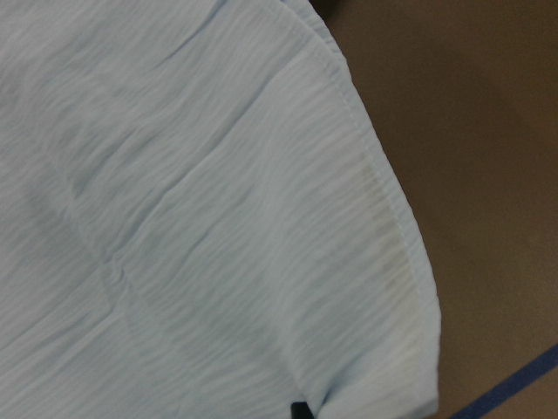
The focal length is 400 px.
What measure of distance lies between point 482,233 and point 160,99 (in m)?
0.185

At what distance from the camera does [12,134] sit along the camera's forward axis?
23.5cm

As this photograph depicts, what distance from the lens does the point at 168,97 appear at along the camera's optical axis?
21.9 centimetres

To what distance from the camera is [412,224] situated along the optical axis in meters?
0.215

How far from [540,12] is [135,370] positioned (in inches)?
11.32

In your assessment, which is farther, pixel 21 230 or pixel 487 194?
pixel 21 230

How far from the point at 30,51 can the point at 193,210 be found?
131 mm

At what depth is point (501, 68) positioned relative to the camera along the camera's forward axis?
0.202 m

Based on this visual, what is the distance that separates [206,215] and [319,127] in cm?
7.8

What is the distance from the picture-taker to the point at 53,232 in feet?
0.775

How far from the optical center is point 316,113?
210 millimetres

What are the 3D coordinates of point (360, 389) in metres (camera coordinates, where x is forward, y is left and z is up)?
(0.184, -0.037, -0.083)

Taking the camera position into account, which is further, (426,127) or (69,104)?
(69,104)

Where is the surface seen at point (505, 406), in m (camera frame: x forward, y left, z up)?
(0.213, -0.119, -0.105)

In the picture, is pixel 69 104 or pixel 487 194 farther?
pixel 69 104

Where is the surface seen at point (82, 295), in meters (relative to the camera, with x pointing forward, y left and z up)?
(0.237, 0.116, -0.051)

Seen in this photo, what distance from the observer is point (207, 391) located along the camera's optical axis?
231 millimetres

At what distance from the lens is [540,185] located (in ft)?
0.669

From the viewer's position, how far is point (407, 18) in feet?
0.672

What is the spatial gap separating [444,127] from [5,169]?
24.9 centimetres

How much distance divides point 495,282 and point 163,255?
0.589 feet
